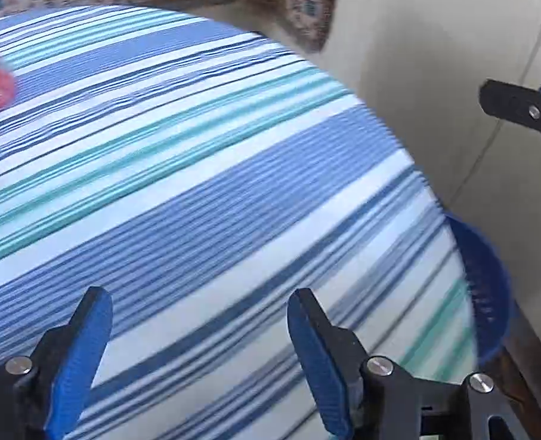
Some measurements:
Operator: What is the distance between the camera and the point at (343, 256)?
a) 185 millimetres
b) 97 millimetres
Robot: a) 185 millimetres
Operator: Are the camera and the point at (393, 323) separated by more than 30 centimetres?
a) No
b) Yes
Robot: a) No
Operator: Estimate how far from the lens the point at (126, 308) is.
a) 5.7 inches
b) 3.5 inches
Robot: a) 5.7 inches
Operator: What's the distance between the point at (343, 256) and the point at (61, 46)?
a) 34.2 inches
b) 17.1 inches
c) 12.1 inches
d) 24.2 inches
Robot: c) 12.1 inches
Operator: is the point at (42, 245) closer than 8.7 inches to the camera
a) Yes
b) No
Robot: a) Yes
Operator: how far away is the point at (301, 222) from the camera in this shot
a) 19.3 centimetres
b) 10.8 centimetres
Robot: a) 19.3 centimetres
